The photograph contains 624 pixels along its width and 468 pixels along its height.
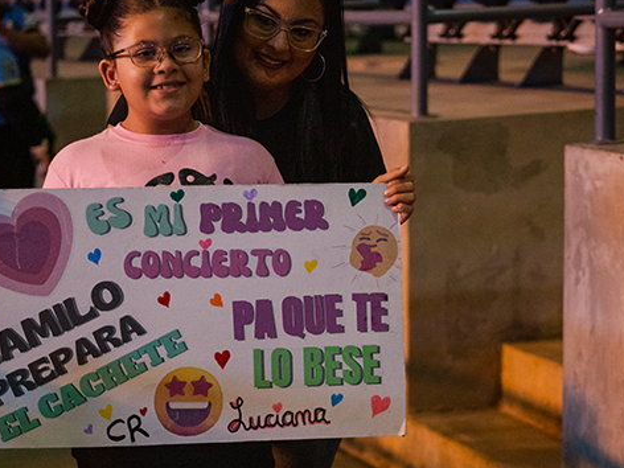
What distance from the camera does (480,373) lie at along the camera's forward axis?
463 centimetres

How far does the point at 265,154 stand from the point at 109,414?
0.54 meters

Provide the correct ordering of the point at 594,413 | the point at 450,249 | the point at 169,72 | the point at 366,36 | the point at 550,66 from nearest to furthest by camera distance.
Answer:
the point at 169,72 → the point at 594,413 → the point at 450,249 → the point at 550,66 → the point at 366,36

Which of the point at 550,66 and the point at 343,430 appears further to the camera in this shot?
the point at 550,66

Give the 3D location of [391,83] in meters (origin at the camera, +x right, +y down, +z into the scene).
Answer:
(0.41, -0.77, 6.67)

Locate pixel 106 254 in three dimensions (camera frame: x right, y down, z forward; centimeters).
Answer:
(-36, 4, 228)

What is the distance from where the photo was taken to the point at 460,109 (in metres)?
4.87

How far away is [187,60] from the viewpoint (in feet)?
7.38

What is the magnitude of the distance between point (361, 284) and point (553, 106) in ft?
9.12

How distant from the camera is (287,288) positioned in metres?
2.30

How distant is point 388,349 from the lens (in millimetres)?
2316

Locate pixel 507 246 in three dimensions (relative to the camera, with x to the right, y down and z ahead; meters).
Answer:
(0.69, 0.04, 4.60)

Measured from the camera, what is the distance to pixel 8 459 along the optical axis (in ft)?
15.2

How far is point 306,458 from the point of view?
286 cm

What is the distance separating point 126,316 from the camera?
2.29m

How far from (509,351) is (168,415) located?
8.21 feet

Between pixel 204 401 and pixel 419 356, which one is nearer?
pixel 204 401

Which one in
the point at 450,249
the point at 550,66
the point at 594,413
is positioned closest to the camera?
the point at 594,413

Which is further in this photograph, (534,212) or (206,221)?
(534,212)

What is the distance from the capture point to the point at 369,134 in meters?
2.58

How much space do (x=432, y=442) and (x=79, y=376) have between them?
2.25 metres

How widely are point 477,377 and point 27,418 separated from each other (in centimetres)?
261

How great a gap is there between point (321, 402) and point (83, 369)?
16.6 inches
